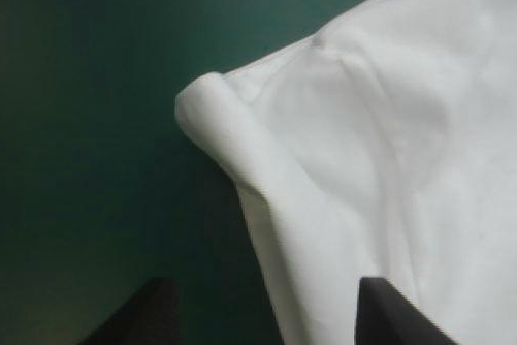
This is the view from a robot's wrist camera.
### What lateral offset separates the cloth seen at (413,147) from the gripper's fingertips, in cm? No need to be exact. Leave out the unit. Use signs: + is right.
+7

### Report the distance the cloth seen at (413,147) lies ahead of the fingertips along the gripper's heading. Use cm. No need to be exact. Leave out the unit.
12

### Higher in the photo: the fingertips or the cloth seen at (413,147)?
the cloth seen at (413,147)

